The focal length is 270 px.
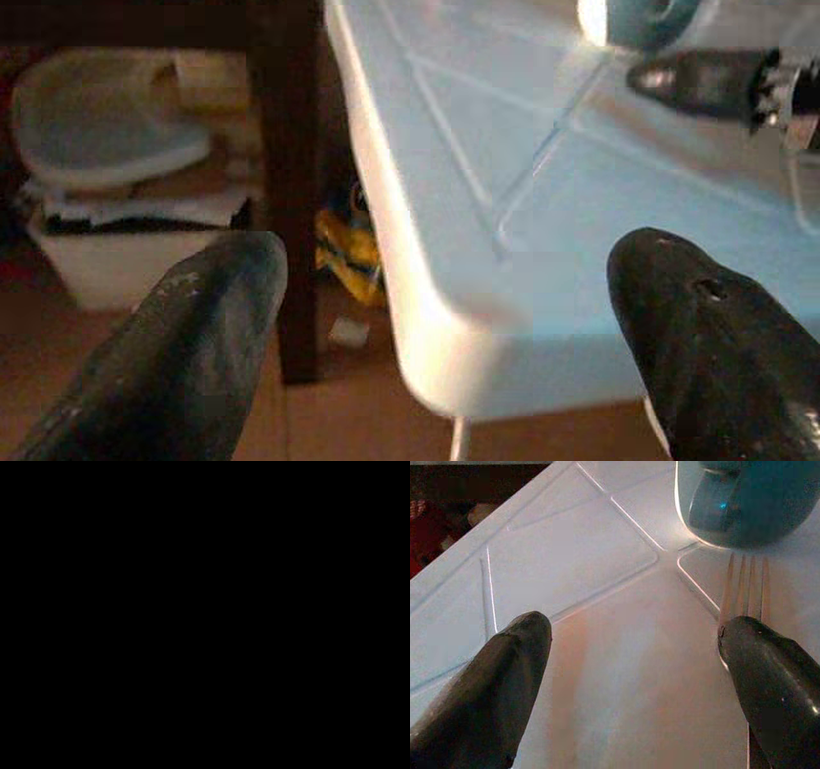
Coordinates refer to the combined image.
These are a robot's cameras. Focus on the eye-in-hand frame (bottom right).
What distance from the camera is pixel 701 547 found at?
14.6 cm

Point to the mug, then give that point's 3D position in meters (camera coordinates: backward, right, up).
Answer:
(746, 496), at (-0.108, 0.054, 0.049)

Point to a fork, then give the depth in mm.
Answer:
[746,602], 120 mm

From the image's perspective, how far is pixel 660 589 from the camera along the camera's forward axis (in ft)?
0.433

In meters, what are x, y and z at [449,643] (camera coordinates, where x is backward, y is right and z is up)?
(-0.125, -0.078, -0.013)

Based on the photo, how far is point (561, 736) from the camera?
95 millimetres

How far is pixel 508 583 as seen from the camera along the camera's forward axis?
145mm

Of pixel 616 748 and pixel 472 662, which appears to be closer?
pixel 472 662

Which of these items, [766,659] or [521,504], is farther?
[521,504]

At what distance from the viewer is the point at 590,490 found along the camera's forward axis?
0.649 feet

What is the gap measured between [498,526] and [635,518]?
0.304 ft

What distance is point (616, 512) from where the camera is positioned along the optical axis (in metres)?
0.175

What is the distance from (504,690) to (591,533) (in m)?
0.124

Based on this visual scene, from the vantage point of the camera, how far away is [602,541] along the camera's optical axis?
0.160 meters

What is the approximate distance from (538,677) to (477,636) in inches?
2.27

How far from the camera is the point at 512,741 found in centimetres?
7.0

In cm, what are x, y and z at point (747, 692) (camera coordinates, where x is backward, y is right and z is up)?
(-8.2, 4.1, -2.4)

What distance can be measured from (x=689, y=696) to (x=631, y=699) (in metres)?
0.022
